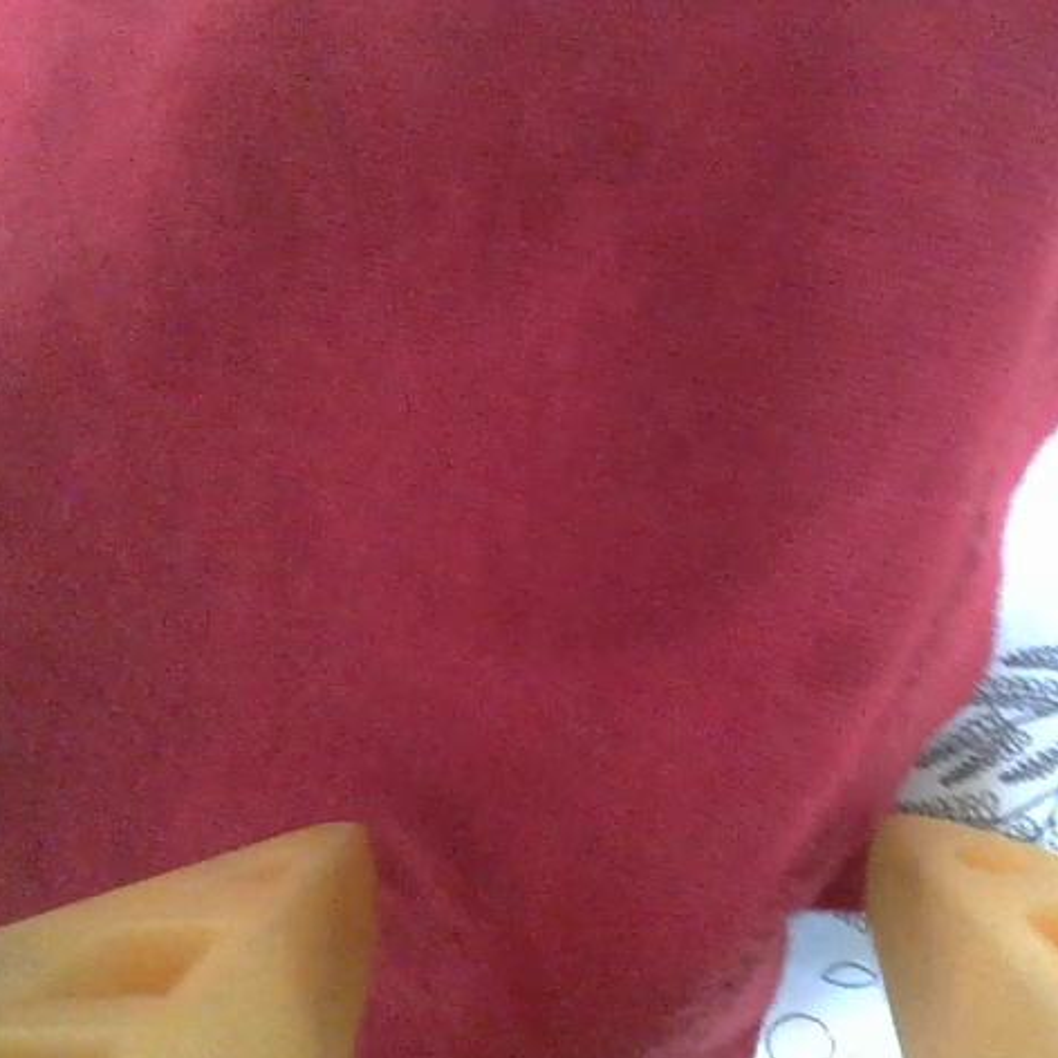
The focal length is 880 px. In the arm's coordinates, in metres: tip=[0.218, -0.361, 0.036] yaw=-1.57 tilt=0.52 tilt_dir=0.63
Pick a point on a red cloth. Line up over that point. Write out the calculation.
Red cloth: pixel (469, 427)
Going straight down, the gripper lands at: (657, 813)
Offset right in the image: about -0.022 m
Offset up in the image: about 0.048 m
Image right, in the arm's axes = (cos(yaw), sin(yaw)) = (cos(-1.57), sin(-1.57)) = (0.001, -1.000)
Image up, in the arm's axes = (-sin(yaw), cos(yaw)) = (1.000, 0.001)
Move = offset right * image right + offset up * image up = -0.022 * (0.001, -1.000) + 0.048 * (1.000, 0.001) = (0.048, 0.022) m
Target = tip + move = (0.218, -0.361) + (0.048, 0.022) = (0.266, -0.339) m
Length of the move = sqrt(0.048^2 + 0.022^2) = 0.053 m
Lined up to begin with (within 0.02 m)? 0.053 >= 0.02, so no
